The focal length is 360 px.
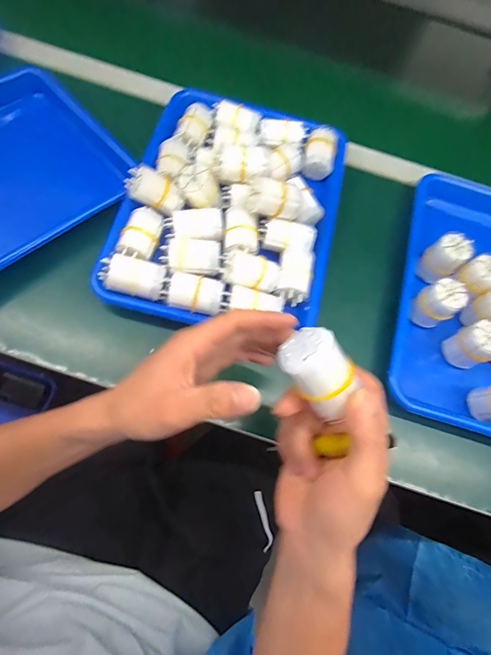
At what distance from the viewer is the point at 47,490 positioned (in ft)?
1.569

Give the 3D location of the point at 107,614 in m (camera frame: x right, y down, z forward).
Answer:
(-0.141, 0.294, 0.365)

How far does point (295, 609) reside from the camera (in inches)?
10.42

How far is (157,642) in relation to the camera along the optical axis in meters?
0.356

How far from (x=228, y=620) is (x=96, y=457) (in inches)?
10.26

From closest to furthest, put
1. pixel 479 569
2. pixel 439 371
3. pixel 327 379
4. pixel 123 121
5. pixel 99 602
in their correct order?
pixel 327 379
pixel 99 602
pixel 439 371
pixel 479 569
pixel 123 121

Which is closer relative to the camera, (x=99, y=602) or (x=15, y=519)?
(x=99, y=602)

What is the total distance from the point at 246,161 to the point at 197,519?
0.443 metres

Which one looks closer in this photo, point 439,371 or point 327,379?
point 327,379

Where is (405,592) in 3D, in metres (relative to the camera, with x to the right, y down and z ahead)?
(0.256, 0.425, 0.570)

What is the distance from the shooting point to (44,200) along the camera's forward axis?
579 millimetres

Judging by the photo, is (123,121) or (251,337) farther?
(123,121)

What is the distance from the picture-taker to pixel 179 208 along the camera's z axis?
0.414 meters

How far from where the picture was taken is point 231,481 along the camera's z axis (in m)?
0.484

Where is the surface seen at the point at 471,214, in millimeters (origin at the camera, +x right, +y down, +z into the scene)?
(321, -160, 504)

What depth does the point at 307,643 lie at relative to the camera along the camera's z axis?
262 millimetres

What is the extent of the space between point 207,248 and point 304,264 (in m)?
0.110

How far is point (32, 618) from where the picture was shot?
33.7cm

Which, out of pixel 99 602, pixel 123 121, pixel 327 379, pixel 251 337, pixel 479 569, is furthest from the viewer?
pixel 123 121

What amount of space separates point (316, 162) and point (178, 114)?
191 millimetres

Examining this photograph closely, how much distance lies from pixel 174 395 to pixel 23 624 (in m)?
0.293

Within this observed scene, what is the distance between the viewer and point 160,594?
400 millimetres

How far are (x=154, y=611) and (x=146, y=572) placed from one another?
1.68 inches
